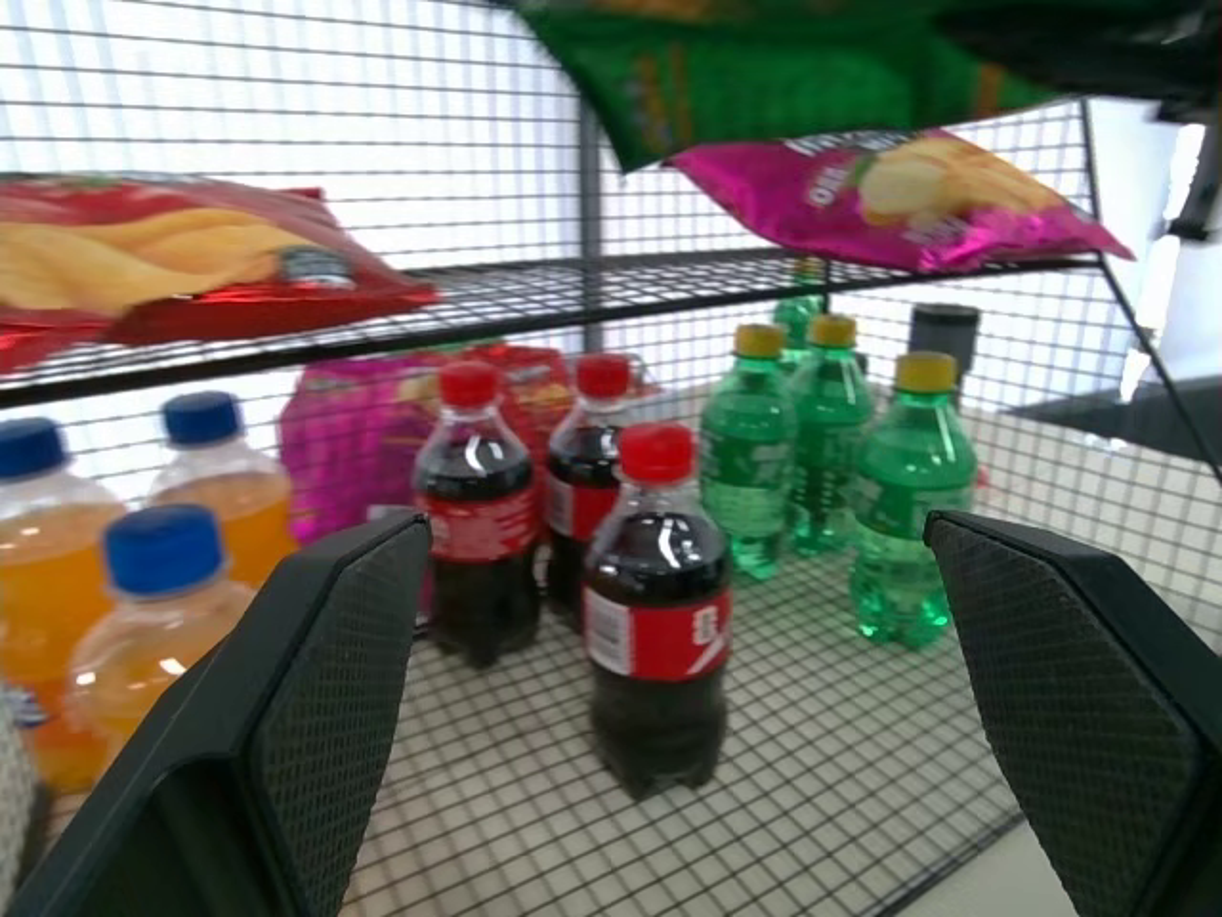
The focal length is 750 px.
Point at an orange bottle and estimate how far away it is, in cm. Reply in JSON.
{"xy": [58, 514], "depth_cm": 28.9}
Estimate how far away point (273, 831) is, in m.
0.06
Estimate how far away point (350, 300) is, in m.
0.17
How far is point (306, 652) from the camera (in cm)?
6.6
